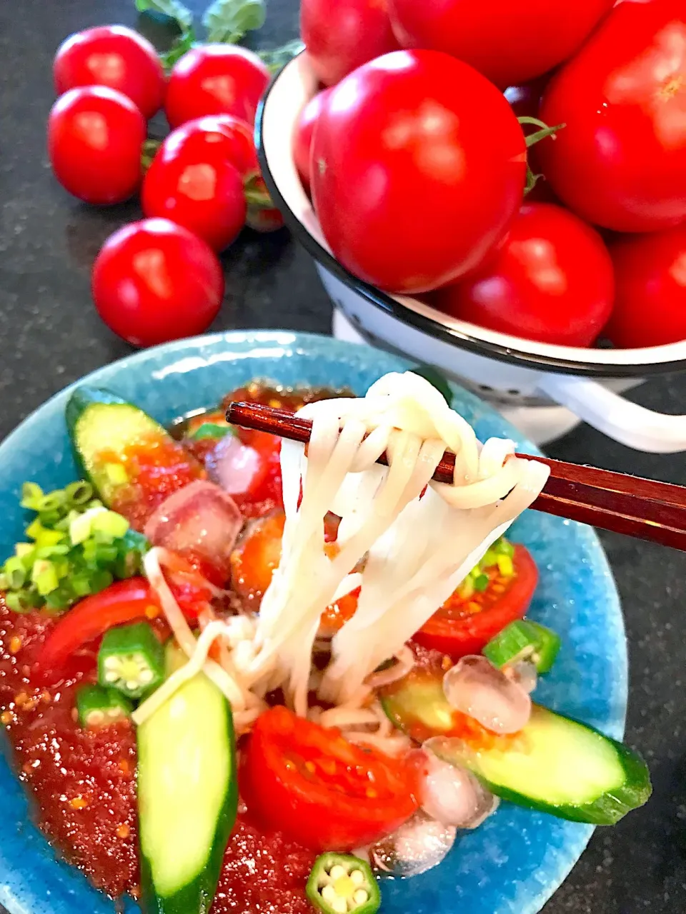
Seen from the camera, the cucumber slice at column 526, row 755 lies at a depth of 32 centimetres.
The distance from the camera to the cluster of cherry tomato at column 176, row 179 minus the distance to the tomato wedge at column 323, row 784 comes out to 13 centimetres.
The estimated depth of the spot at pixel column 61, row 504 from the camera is 34 centimetres.
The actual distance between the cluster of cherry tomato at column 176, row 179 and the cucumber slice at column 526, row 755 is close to 26 centimetres.
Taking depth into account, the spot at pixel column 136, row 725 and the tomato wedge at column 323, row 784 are 6 centimetres apart.
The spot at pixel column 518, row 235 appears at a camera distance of 33 centimetres.
